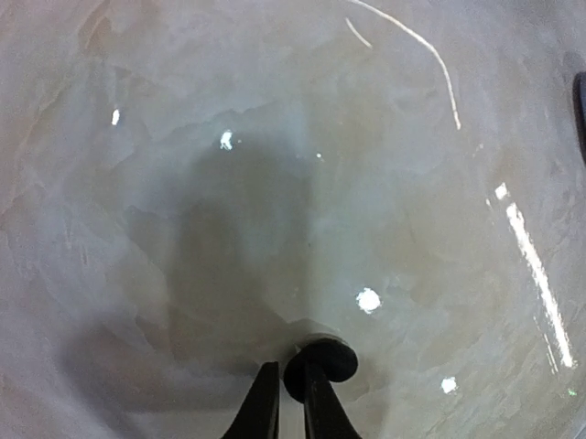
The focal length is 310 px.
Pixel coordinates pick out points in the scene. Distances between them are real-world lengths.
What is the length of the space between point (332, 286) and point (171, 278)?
53 millimetres

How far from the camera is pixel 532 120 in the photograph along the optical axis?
0.109m

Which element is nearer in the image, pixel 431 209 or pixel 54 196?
pixel 54 196

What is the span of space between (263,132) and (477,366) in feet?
0.466

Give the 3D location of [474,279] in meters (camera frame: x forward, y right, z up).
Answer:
(0.112, 0.076, -0.027)

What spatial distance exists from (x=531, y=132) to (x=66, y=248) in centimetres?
19.3

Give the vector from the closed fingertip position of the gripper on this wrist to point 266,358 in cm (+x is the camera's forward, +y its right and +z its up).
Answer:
(0.9, -0.9, 0.2)

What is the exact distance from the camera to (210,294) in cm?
9.6

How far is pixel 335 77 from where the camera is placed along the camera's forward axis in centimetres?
9.4

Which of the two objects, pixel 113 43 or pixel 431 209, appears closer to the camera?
pixel 113 43

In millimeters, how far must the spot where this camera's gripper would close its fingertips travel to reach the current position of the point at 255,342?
17

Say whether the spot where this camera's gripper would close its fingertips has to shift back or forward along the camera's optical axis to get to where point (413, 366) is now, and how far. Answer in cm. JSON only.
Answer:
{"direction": "forward", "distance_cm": 2.0}

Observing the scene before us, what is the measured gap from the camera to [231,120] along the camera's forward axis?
9.0cm

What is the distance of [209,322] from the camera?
0.097m

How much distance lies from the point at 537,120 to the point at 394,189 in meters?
0.088

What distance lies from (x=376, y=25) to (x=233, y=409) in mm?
151

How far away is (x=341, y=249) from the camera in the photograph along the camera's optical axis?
10.1 centimetres

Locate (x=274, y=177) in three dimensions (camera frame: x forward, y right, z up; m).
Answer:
(0.095, -0.005, 0.011)

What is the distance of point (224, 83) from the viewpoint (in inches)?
3.49

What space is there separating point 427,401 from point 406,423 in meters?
0.015

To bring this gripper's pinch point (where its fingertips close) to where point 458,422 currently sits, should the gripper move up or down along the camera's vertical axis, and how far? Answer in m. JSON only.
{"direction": "down", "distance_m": 0.058}

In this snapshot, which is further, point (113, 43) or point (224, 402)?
point (224, 402)

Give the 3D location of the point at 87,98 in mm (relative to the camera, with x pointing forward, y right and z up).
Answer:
(82, -66, 38)

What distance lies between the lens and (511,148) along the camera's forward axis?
10.8cm

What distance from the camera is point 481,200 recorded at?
0.108 metres
